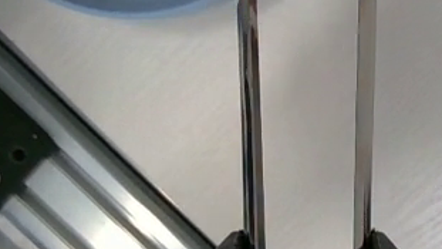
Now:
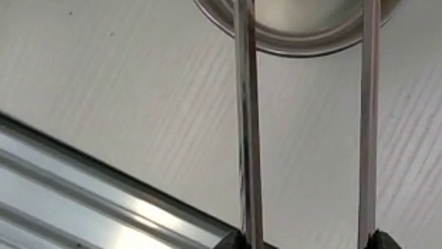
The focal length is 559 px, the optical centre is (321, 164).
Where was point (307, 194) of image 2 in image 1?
out of view
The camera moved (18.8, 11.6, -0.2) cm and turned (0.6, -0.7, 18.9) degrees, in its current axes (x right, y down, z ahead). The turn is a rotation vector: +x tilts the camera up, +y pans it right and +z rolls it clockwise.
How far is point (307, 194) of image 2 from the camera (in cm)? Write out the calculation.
Match in image 1: out of view, so can't triangulate
Estimated depth ≈ 33.6 cm
